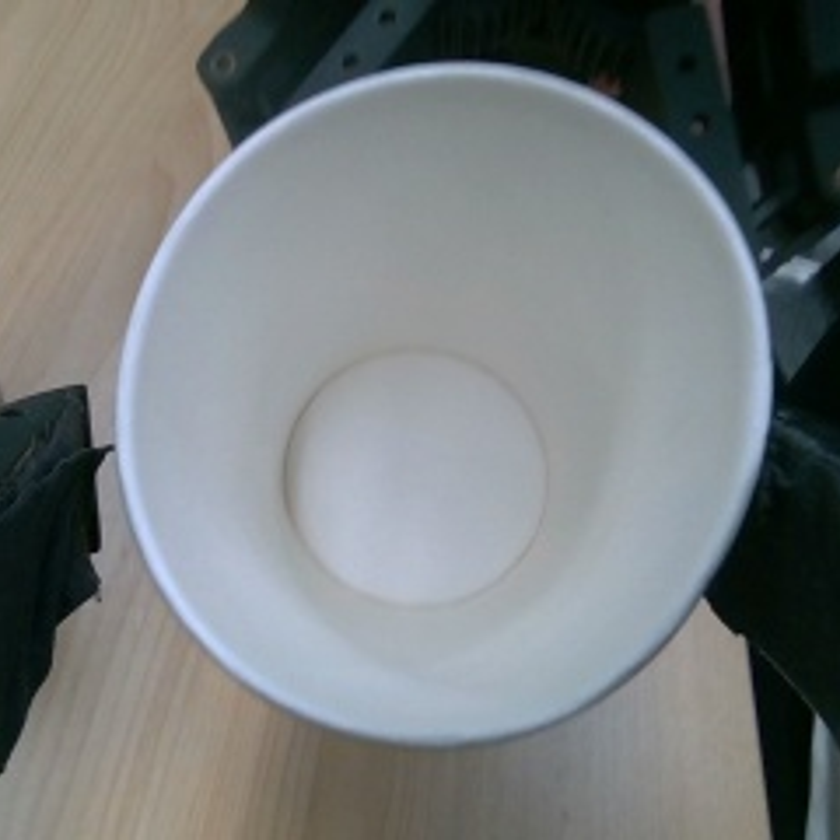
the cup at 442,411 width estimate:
67mm
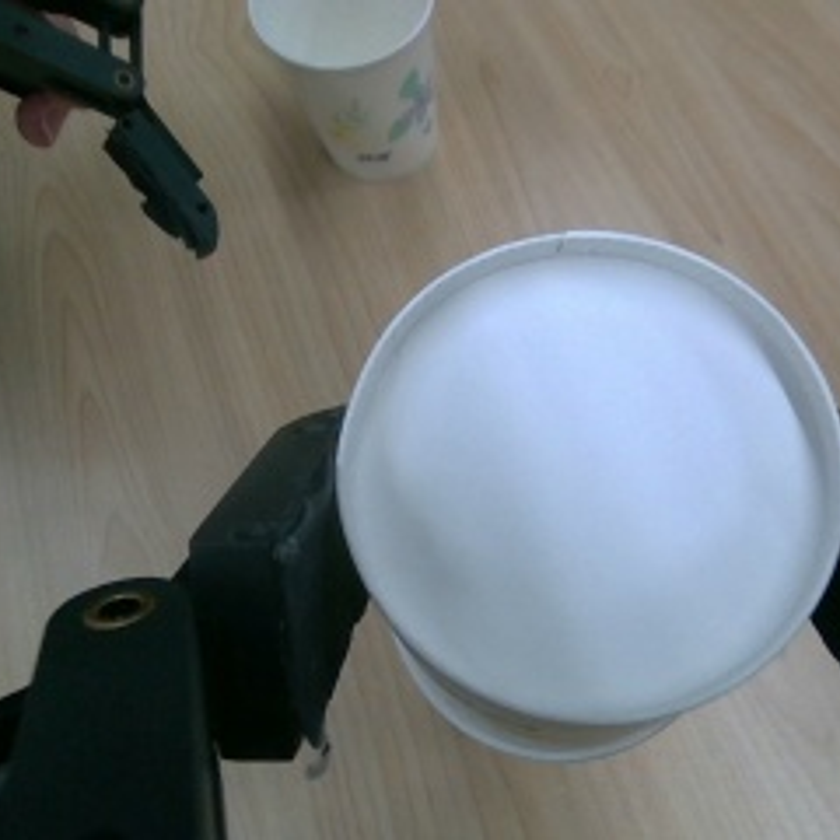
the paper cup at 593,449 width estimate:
53mm
